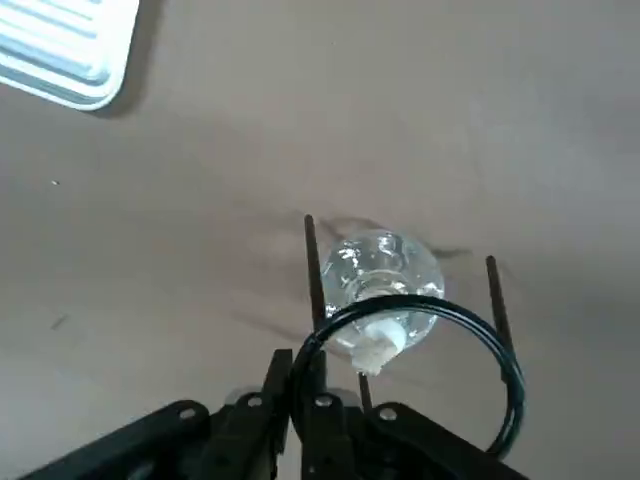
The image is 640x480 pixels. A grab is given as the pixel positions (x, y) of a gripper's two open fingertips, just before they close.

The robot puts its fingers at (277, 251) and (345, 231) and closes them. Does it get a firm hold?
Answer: Yes

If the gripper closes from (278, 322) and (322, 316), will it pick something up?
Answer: No

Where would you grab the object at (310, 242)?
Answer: [[291, 244], [332, 239]]

